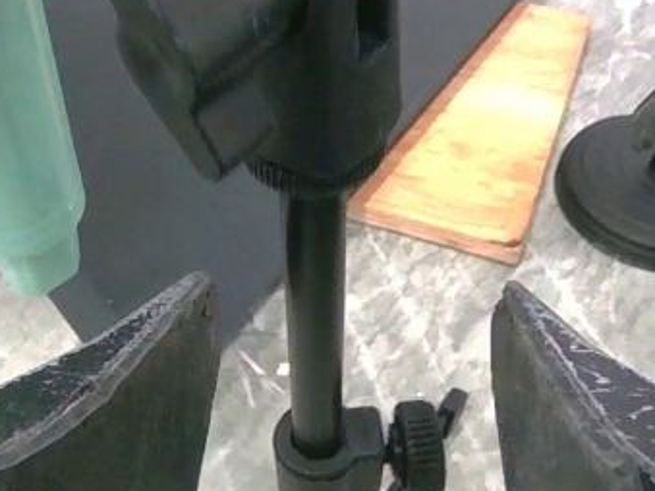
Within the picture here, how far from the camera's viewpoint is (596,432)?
0.266 ft

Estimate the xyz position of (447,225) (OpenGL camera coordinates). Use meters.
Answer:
(0.061, 0.011, -0.415)

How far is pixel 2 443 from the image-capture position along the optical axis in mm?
79

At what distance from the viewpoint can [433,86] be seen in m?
0.456

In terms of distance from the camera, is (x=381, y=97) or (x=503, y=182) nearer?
(x=381, y=97)

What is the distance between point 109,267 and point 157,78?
23.0 cm

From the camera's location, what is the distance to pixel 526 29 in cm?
52.7

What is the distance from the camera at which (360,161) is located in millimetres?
110

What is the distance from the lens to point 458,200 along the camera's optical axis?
0.426 meters

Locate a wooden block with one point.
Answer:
(484, 122)

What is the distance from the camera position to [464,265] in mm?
414

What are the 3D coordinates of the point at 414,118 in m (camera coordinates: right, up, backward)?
(0.048, 0.069, -0.448)

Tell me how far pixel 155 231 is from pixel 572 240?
218mm

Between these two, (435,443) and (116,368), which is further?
(435,443)

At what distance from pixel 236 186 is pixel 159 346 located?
9.51 inches

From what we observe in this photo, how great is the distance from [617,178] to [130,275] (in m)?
0.258

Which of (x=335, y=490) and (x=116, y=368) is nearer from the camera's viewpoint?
(x=116, y=368)

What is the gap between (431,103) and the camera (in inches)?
18.81
